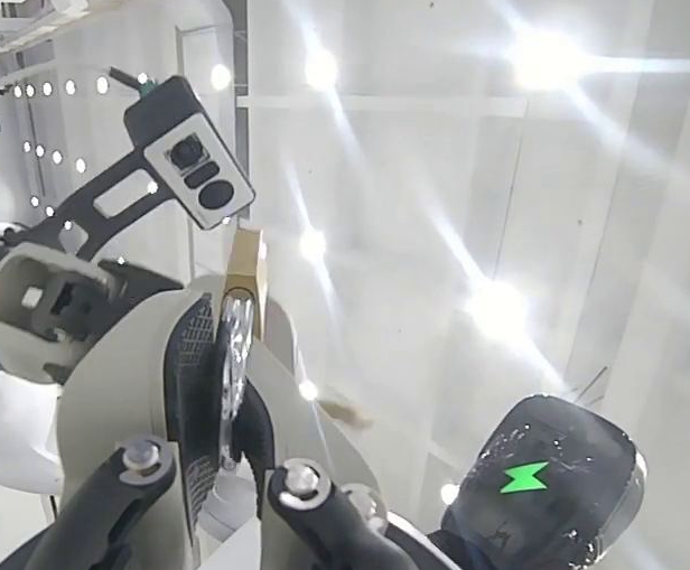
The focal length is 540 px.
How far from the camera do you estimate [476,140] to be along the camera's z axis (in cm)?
335.6

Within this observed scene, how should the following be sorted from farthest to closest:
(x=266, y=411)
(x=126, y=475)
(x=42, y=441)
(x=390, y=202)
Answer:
1. (x=390, y=202)
2. (x=42, y=441)
3. (x=266, y=411)
4. (x=126, y=475)

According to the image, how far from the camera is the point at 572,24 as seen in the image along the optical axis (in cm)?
287.2

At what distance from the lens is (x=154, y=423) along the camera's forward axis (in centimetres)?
9.8

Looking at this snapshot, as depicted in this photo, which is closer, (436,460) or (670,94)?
(670,94)

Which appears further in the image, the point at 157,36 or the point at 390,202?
the point at 157,36

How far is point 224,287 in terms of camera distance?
0.136 m

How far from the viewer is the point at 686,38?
263.3 cm

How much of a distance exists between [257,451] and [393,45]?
3870mm

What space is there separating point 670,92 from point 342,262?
91.83 inches

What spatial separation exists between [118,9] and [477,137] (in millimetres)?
4479

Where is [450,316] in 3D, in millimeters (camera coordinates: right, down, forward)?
(686, 214, 3741)

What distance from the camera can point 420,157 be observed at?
11.941 ft

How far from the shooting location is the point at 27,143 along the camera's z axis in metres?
6.559

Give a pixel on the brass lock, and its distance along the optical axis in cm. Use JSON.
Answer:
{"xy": [251, 270], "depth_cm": 13.7}

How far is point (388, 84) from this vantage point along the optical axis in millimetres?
3700

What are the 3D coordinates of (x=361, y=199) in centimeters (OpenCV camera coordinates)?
(10.8, -62.0, 415.4)

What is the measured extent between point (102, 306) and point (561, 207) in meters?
3.142
